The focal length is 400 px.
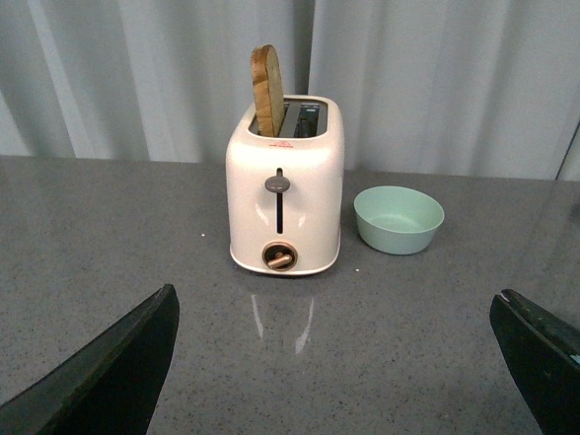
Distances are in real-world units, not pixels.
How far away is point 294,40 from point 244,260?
36.7cm

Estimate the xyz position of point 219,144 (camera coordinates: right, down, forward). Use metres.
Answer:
(-0.132, -0.137, 0.744)

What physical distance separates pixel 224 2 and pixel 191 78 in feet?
0.455

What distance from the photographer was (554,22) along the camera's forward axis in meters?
0.572

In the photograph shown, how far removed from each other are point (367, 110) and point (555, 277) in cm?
38.2

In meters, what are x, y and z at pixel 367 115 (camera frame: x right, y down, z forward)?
(0.135, -0.177, 0.684)

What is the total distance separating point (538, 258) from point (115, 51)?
717 millimetres

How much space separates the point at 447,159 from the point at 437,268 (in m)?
0.300

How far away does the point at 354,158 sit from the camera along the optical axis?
0.735 meters

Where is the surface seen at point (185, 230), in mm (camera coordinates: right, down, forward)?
(-147, 18, 560)

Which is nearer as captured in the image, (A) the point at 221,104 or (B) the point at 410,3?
(B) the point at 410,3

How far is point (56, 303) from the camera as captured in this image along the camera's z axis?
17.13 inches

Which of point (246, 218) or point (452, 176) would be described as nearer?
point (246, 218)

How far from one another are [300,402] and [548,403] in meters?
0.287

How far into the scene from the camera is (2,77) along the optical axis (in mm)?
691

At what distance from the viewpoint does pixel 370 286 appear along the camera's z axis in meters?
0.463

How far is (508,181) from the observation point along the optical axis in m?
0.717

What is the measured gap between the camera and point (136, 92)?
681mm

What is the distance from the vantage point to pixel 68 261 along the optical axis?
19.63 inches

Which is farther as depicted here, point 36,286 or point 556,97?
point 556,97

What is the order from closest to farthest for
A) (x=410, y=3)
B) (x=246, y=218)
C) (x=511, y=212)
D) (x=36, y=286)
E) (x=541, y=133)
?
(x=246, y=218), (x=36, y=286), (x=410, y=3), (x=511, y=212), (x=541, y=133)

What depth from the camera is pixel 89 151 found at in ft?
2.483

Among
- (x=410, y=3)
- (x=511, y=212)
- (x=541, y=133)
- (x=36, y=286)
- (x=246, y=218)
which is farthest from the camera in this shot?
(x=541, y=133)
